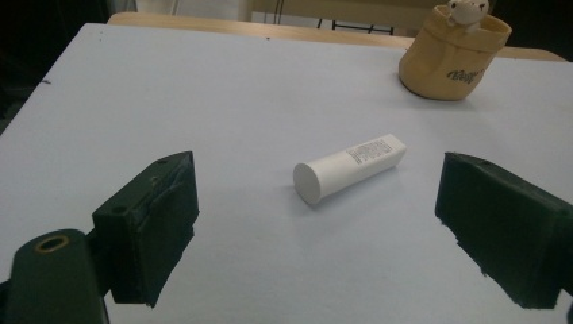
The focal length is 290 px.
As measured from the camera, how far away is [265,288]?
0.14 m

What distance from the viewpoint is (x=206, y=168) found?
19.5cm

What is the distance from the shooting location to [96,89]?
235 mm

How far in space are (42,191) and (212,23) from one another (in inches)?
13.40

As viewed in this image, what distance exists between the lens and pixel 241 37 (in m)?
0.36

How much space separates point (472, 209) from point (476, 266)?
0.12 m

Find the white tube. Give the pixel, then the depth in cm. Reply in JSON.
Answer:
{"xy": [350, 168], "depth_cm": 19.0}

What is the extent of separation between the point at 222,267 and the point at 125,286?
0.09 metres

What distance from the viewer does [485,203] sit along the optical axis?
0.08m

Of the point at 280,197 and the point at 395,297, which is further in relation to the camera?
the point at 280,197

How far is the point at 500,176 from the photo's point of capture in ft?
0.26

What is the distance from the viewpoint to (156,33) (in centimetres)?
32.8

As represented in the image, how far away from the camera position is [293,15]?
1466 millimetres

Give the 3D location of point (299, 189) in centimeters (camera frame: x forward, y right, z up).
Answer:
(19.0, 0.8, -1.8)

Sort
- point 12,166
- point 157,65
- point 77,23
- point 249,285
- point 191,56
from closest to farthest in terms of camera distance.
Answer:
1. point 249,285
2. point 12,166
3. point 157,65
4. point 191,56
5. point 77,23

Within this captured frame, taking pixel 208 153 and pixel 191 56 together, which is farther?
pixel 191 56

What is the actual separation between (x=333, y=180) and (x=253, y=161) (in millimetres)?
60

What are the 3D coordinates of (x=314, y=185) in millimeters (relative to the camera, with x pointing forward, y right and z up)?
(178, 17, -14)
